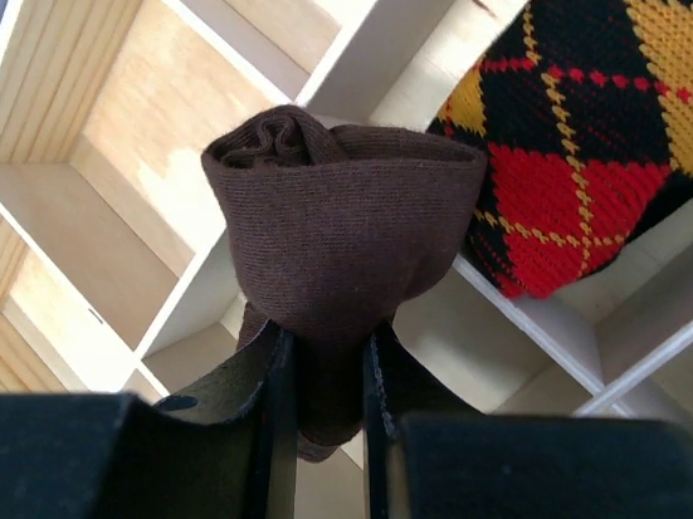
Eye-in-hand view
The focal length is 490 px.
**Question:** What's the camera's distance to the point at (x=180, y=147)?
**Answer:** 8.3 in

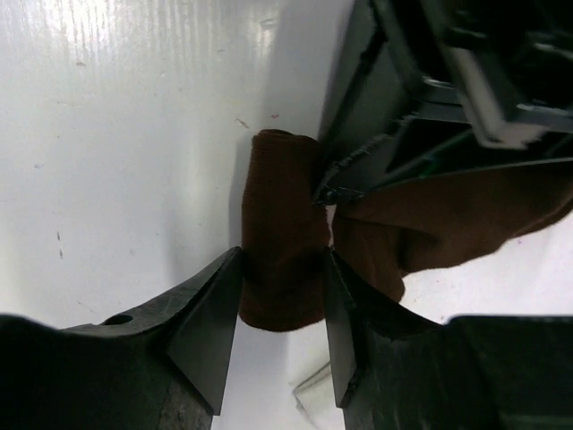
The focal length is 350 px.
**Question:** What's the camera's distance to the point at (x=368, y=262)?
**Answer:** 6.9 in

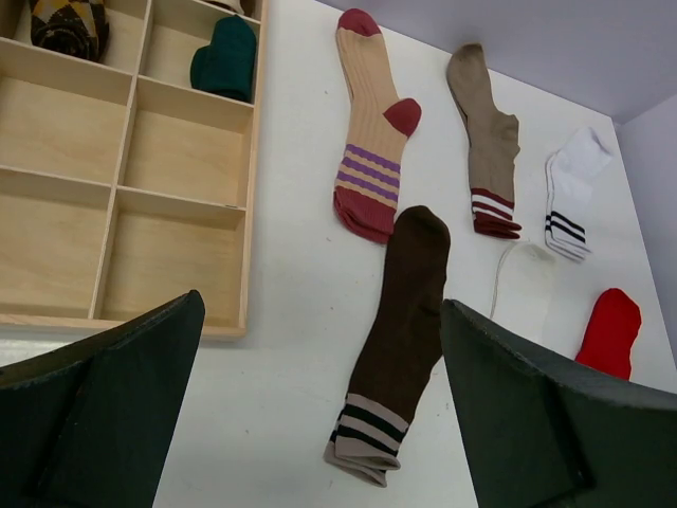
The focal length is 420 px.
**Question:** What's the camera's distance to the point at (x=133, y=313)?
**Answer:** 13.8 in

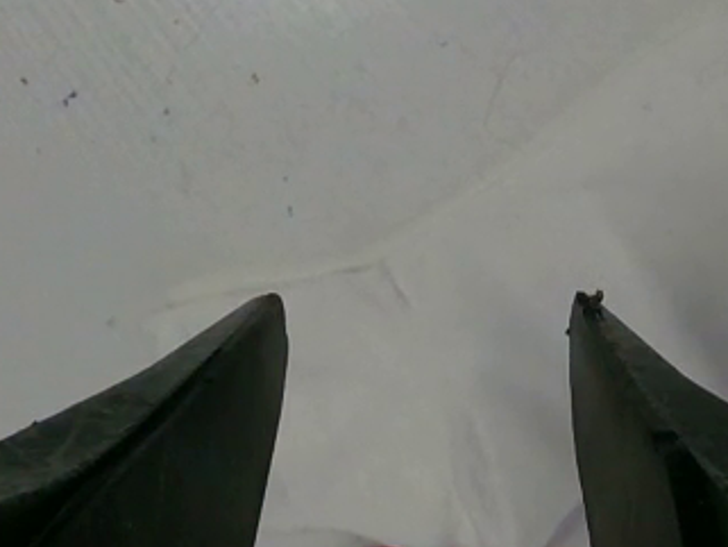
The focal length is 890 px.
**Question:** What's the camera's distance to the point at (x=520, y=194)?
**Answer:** 9.4 in

